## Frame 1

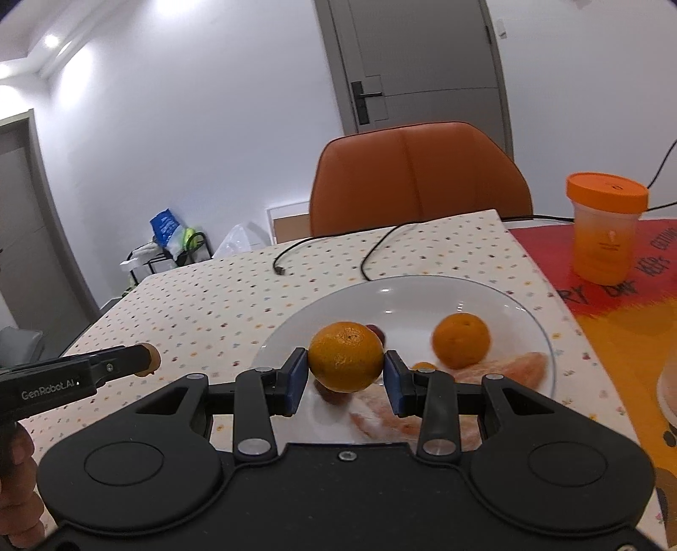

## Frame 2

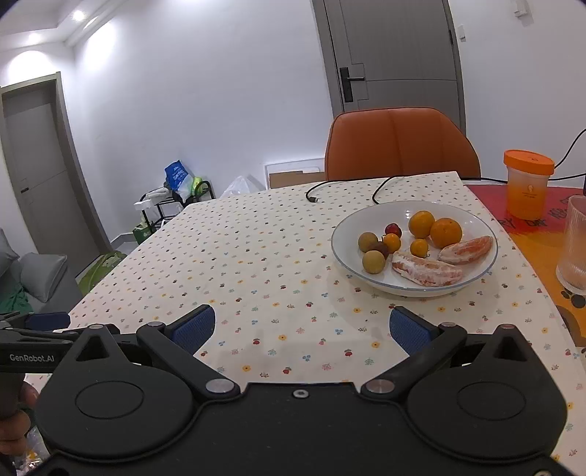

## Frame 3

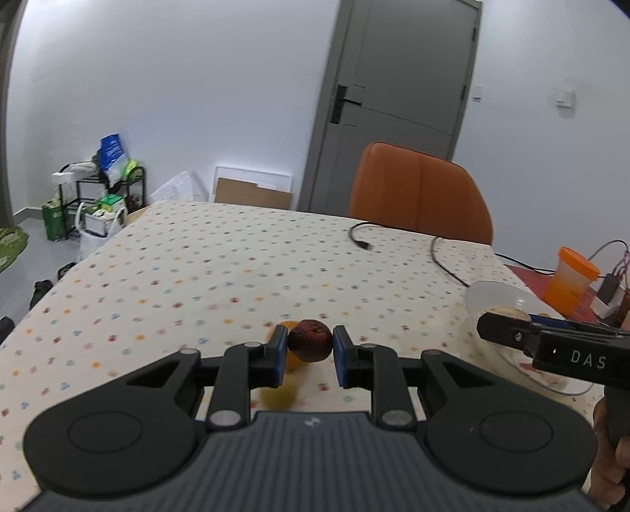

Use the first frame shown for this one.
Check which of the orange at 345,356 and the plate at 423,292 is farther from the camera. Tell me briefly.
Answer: The plate lies farther out.
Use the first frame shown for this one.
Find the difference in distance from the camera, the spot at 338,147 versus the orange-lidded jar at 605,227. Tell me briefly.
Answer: It's 37.9 cm farther away.
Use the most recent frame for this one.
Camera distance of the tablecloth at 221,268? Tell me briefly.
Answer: Maybe 32.9 cm.
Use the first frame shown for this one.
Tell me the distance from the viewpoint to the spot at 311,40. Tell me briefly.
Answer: About 128.5 cm from the camera.
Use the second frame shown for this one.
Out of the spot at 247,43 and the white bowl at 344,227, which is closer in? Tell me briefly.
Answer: Pretty sure it's the white bowl at 344,227.
